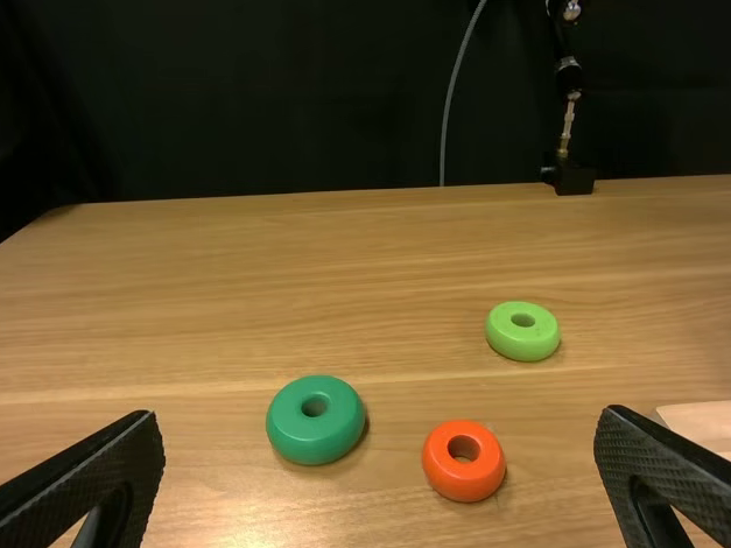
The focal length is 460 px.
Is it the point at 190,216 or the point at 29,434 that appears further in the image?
the point at 190,216

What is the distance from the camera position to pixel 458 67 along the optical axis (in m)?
0.625

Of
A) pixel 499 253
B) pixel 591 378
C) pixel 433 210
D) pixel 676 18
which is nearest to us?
pixel 591 378

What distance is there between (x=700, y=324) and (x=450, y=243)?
0.741 ft

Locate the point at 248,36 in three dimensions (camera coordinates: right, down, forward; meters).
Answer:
(-0.157, -0.320, 0.609)

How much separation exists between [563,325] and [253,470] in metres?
0.248

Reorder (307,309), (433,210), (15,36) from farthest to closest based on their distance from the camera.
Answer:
(15,36), (433,210), (307,309)

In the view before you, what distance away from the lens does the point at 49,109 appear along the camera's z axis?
63.7 cm

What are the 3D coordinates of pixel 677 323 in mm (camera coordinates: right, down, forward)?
(243, 39, 348)

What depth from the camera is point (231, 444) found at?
27.1 centimetres

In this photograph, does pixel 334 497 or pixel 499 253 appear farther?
pixel 499 253

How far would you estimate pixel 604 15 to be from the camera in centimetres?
63.7

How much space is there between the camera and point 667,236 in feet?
1.541

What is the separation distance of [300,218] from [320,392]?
30.5 centimetres

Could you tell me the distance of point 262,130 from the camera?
0.675m

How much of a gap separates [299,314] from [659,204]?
0.452m

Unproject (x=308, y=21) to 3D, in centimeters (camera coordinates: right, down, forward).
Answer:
(-7.6, -33.6, 60.1)

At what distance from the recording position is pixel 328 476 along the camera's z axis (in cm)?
25.0

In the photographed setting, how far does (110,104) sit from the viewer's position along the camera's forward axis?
25.71 inches

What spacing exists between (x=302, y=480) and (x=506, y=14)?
619mm

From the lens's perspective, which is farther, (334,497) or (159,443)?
(334,497)

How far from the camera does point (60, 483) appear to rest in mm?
62

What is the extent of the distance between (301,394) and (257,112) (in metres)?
0.508
